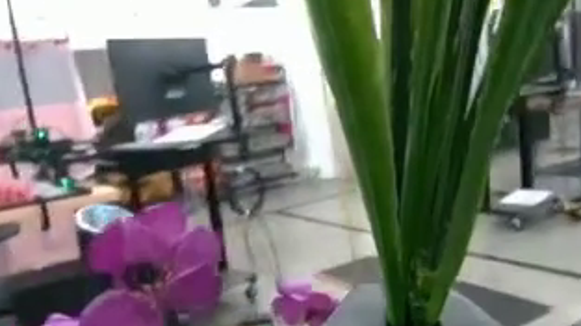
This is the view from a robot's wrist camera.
- camera depth of the surface at (299,175): 648 centimeters
- the surface at (518,282) distance from lens: 305 centimeters
- distance the surface at (212,162) to the surface at (17,217): 116 centimeters
- the surface at (568,302) or the surface at (271,275) in front: the surface at (568,302)
